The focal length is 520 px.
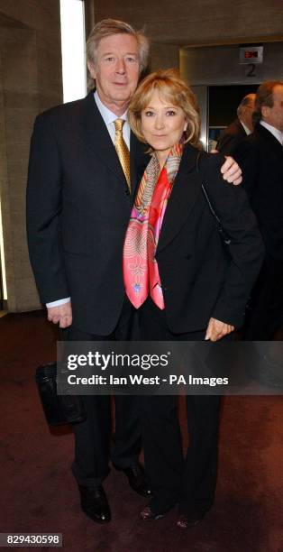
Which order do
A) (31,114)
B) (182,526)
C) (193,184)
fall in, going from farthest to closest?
(31,114) → (182,526) → (193,184)

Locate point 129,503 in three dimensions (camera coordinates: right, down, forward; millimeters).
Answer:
(-56, 1043, 2369)

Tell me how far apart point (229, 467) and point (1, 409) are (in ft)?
4.92

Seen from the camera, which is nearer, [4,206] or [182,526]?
[182,526]

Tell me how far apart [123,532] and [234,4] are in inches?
205

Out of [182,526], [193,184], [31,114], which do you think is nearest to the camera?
[193,184]

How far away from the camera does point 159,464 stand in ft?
6.97

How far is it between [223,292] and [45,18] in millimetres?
4237

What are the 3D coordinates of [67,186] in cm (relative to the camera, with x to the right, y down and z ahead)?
(-29, -35, 201)

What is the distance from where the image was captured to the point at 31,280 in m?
5.36

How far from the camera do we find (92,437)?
2.23m

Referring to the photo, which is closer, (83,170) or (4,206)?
(83,170)

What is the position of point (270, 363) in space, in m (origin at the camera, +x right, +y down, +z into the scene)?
(0.90, 0.61, 3.62)

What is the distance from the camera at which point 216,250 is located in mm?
1905

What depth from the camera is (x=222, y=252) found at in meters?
1.92

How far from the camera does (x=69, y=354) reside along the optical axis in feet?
7.07

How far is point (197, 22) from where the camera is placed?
5566 millimetres

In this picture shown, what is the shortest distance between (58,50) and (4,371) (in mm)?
3317

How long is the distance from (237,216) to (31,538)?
60.7 inches

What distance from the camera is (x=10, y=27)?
4.88m

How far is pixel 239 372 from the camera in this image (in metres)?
3.75

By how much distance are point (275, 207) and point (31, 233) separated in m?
1.77

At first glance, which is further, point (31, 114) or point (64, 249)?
point (31, 114)
